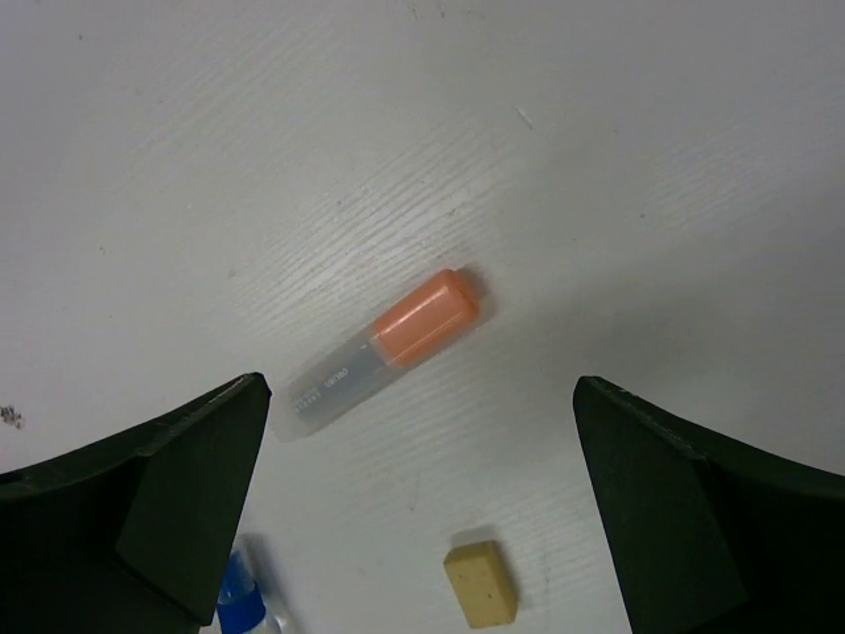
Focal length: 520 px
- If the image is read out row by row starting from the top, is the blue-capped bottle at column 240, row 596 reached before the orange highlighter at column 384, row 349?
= no
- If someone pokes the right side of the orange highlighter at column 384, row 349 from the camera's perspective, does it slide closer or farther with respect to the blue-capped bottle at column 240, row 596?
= closer
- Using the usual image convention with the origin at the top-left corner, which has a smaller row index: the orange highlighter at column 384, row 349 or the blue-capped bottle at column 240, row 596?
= the orange highlighter
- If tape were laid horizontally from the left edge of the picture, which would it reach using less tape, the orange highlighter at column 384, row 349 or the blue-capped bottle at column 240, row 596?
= the blue-capped bottle
